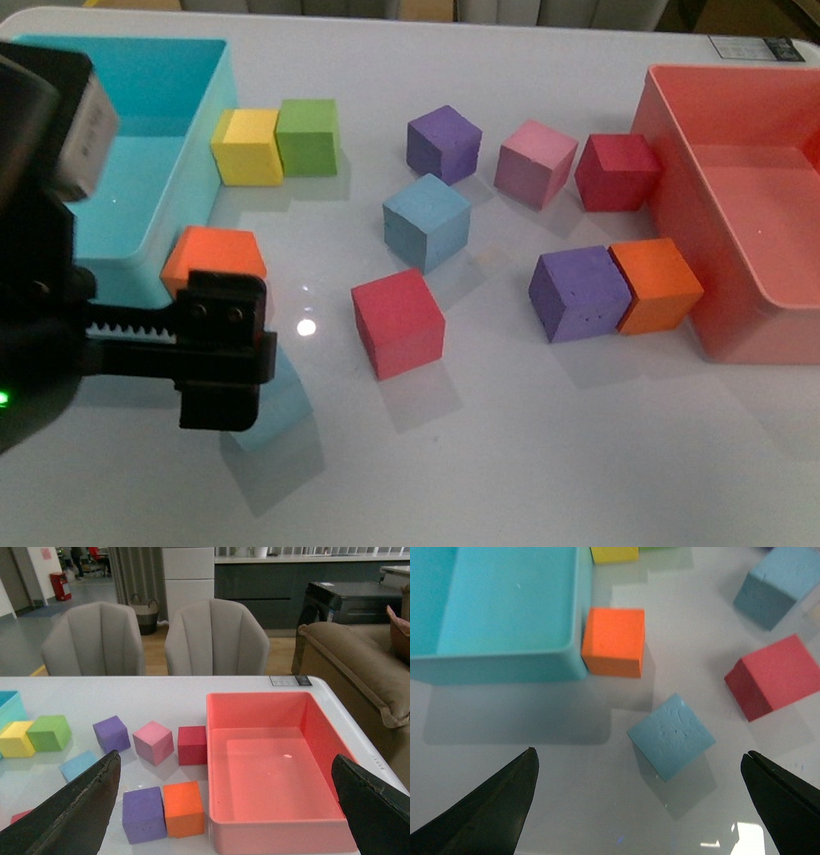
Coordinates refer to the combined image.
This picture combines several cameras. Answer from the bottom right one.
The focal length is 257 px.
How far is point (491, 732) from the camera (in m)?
0.33
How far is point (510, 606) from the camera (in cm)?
36.9
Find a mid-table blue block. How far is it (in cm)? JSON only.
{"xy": [778, 582], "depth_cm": 26.1}
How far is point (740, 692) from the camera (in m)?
0.28
